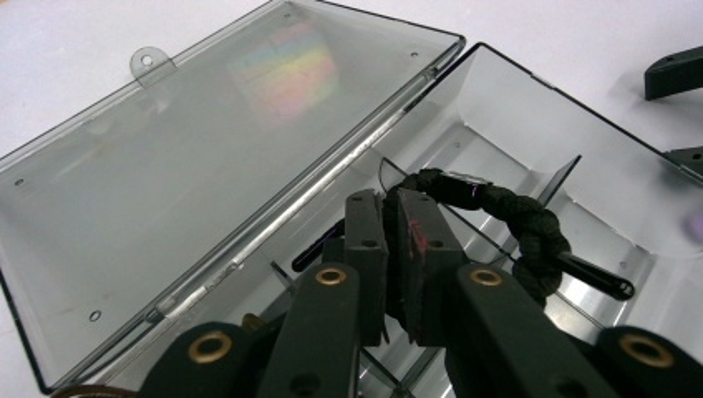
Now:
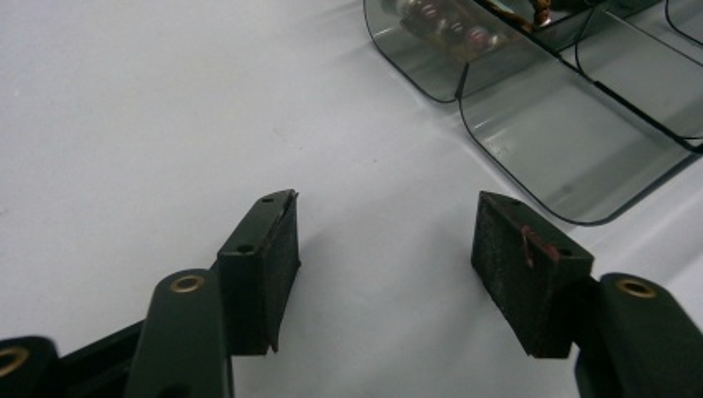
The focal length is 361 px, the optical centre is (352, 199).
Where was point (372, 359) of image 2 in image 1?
out of view
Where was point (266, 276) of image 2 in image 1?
on the gripper
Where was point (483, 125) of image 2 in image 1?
out of view
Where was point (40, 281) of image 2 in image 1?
out of view
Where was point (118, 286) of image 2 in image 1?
out of view
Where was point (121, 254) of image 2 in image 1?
out of view
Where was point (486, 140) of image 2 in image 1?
out of view
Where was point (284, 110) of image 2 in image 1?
out of view
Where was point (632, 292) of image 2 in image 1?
on the gripper
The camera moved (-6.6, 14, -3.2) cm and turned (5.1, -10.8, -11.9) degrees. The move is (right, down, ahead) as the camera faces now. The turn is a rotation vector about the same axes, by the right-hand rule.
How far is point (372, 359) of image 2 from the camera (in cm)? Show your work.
In image 1: out of view, so can't triangulate
Depth ≈ 9.3 cm
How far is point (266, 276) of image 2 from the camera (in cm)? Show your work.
In image 1: it moves with the camera, so can't triangulate
Depth ≈ 6.6 cm
